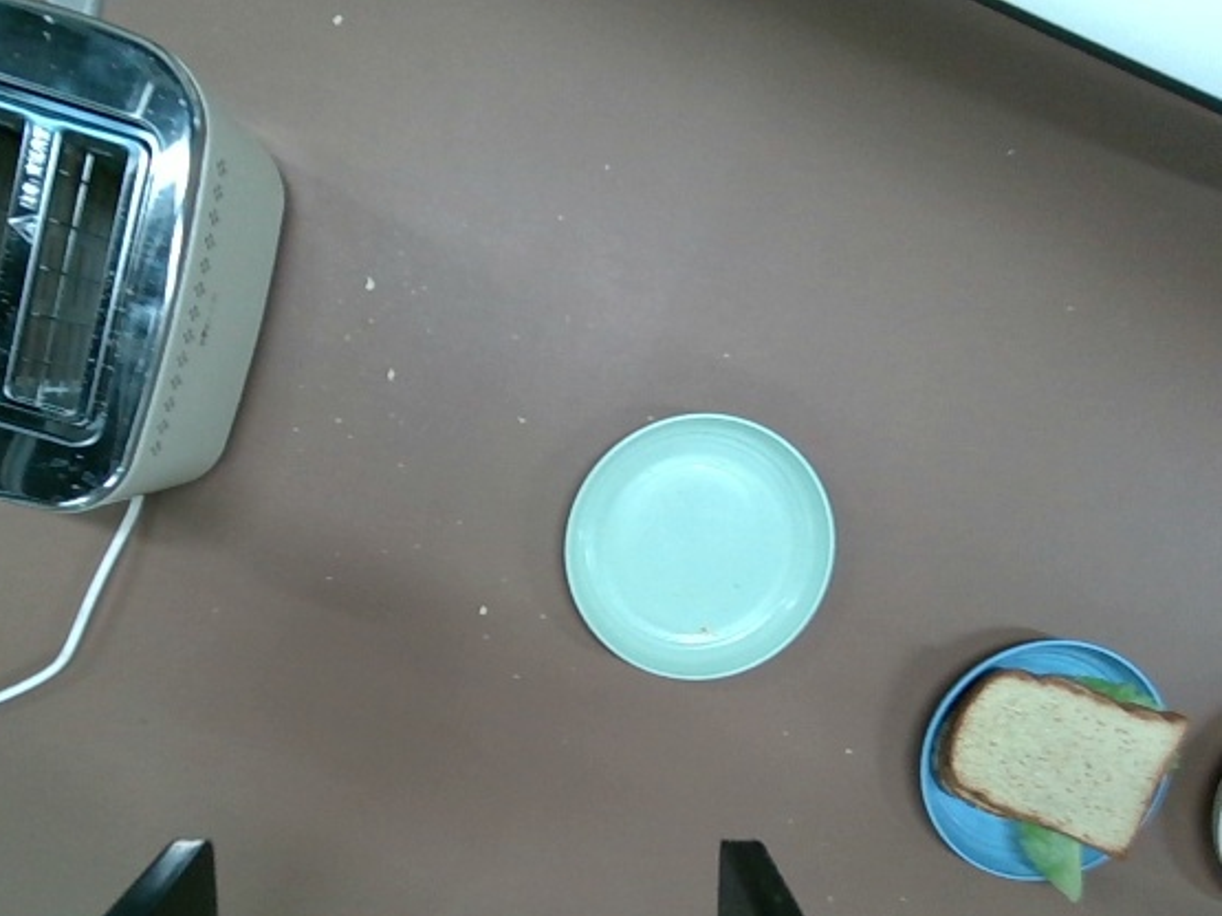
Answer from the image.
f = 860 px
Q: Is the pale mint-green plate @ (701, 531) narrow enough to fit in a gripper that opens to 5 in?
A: No
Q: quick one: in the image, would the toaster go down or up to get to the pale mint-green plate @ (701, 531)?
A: Down
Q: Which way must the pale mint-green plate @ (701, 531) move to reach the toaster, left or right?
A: Left
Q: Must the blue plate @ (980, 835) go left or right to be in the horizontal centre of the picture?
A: Left
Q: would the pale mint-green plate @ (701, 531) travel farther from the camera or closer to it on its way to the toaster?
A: Closer
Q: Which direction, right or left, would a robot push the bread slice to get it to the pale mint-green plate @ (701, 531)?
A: Left
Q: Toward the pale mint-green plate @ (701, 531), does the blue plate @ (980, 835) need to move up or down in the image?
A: Up
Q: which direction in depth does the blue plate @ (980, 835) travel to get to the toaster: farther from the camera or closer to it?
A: Closer
